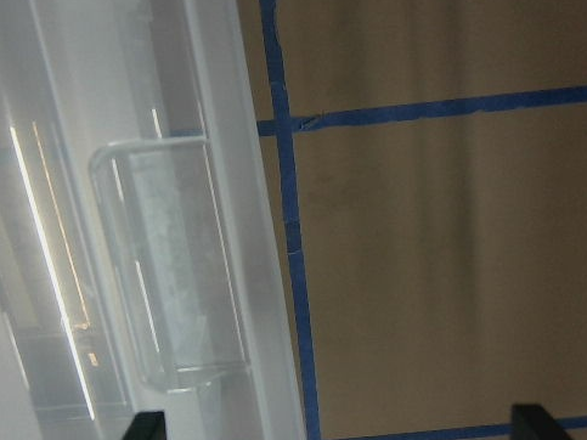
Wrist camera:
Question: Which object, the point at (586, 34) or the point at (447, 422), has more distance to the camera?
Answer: The point at (447, 422)

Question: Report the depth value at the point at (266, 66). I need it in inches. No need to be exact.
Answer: ~13 in

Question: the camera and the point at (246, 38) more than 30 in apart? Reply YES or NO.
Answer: NO

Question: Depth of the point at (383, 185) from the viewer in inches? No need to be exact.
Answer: ~14 in

